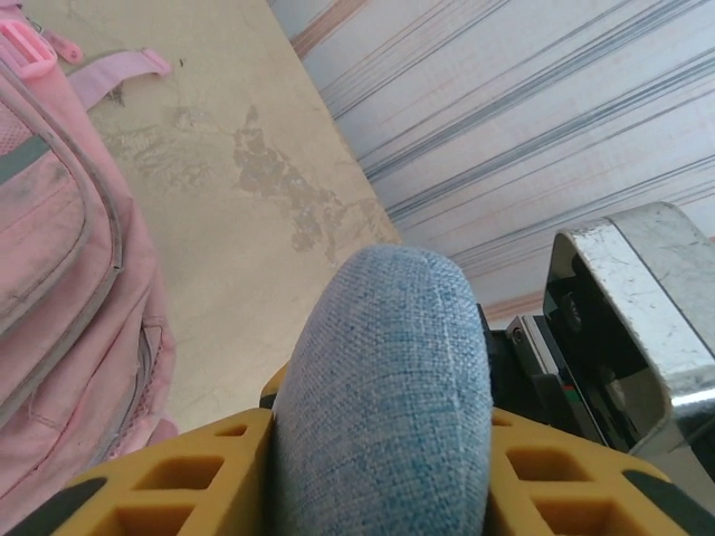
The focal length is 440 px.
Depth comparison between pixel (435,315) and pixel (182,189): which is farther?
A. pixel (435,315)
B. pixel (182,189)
B.
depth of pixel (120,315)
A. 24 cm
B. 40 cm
A.
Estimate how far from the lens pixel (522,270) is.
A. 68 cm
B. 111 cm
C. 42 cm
A.
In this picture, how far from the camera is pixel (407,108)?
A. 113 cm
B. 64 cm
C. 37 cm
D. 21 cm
B.
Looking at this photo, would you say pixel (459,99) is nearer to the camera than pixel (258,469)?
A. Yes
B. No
B.
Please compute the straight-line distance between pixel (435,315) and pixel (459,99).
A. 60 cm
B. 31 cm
A.
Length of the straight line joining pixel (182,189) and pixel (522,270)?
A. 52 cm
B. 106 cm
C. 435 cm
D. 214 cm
A.
